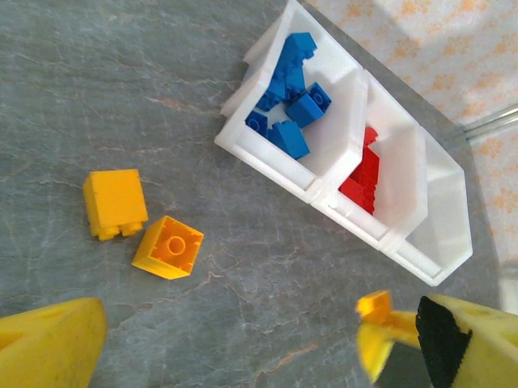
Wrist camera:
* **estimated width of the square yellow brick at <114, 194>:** 4.0 centimetres.
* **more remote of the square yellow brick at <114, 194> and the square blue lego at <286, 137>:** The square blue lego.
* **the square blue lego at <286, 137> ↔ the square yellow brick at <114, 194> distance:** 18.4 centimetres.
